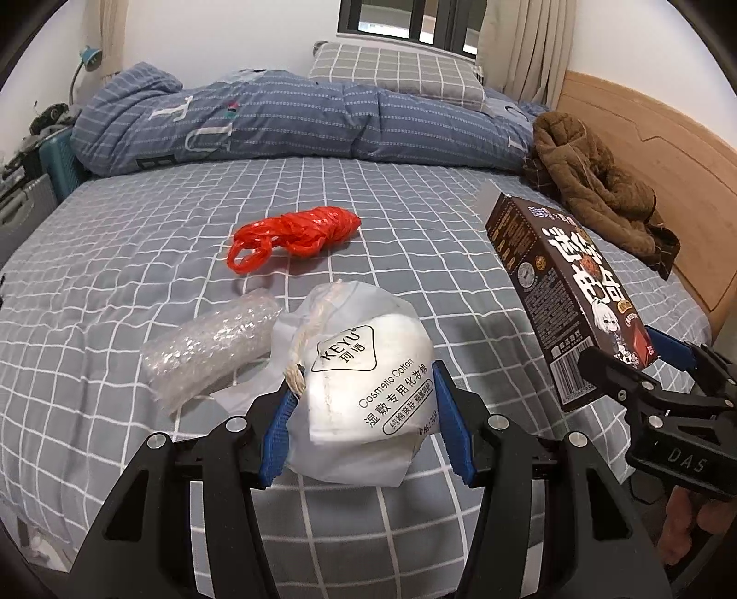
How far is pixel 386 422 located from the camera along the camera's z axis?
0.272ft

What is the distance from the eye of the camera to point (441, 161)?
75.0cm

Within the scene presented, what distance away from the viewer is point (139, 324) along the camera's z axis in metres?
0.22

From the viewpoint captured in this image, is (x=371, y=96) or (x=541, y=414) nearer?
(x=541, y=414)

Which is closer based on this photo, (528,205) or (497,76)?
(528,205)

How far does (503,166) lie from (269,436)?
1.04 meters

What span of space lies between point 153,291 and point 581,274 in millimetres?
402

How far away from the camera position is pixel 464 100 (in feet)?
2.32

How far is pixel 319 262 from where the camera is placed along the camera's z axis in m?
0.33

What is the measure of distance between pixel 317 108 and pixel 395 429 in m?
0.75

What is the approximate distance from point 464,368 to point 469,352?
0.02 meters

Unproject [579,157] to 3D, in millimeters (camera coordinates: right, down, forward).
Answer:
(642, -438, 587)

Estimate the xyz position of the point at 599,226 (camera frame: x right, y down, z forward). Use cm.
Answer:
(64.5, -21.0, 56.1)

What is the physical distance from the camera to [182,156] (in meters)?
0.61

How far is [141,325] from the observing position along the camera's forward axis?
22.3 centimetres

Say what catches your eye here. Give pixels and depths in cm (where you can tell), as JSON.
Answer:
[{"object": "red plastic bag", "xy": [295, 233], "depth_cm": 28.7}, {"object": "white cotton-pad bag", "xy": [364, 392], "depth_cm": 8.8}, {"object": "clear bubble-wrap roll", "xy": [207, 348]}]

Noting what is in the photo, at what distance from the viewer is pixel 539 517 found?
0.479 feet

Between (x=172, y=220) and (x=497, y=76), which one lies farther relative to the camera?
(x=497, y=76)
